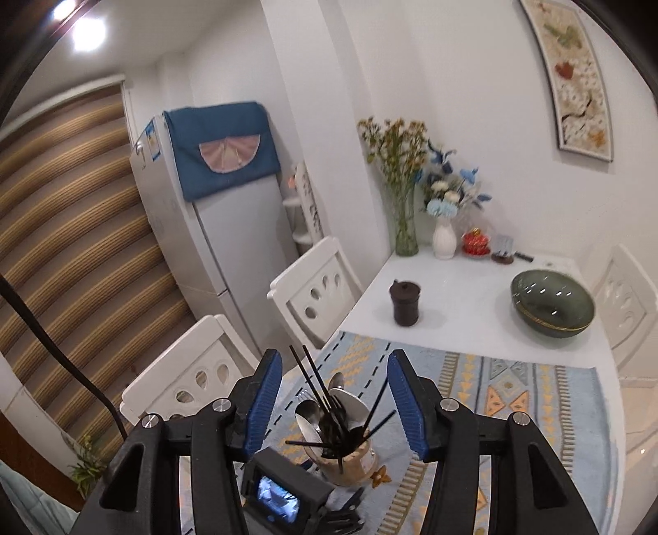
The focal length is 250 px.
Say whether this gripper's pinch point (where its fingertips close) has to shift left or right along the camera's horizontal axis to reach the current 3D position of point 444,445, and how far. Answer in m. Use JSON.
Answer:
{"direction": "right", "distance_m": 0.037}

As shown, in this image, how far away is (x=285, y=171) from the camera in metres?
1.144

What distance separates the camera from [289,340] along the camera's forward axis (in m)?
1.398

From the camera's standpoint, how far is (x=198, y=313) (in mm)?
1308

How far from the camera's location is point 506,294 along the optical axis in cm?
62.1

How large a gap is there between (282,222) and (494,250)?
3.188 feet

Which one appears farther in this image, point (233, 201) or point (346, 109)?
point (233, 201)

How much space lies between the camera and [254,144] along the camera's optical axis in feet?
3.151

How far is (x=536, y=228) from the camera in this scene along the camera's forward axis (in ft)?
2.259

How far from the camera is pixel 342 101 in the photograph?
0.652 metres

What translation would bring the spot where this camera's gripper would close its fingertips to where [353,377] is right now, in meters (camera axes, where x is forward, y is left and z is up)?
(0.391, -0.048, -0.150)

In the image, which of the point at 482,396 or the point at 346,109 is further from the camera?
the point at 346,109

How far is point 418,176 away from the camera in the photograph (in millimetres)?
816

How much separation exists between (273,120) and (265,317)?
0.983m

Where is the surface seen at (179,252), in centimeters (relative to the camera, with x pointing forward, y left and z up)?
(100.6, 69.4, 17.4)

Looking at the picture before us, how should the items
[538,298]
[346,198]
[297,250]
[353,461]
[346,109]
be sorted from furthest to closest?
[297,250]
[346,198]
[346,109]
[538,298]
[353,461]

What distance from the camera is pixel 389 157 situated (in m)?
0.769

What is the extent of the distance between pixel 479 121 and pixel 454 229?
0.434 meters

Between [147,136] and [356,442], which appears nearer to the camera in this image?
[356,442]

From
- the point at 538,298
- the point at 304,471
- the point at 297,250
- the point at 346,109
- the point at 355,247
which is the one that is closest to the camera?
the point at 304,471

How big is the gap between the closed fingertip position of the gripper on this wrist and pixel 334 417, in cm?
22.2

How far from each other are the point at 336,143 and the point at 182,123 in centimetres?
59.7

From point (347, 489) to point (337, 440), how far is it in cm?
12.8

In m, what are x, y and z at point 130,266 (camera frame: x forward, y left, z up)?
(1.096, 1.128, 0.133)

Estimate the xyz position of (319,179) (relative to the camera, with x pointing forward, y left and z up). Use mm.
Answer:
(878, 39, 414)

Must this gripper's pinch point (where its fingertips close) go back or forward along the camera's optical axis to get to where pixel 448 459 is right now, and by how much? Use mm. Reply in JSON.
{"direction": "back", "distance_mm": 72}

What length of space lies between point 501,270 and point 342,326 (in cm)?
58.5
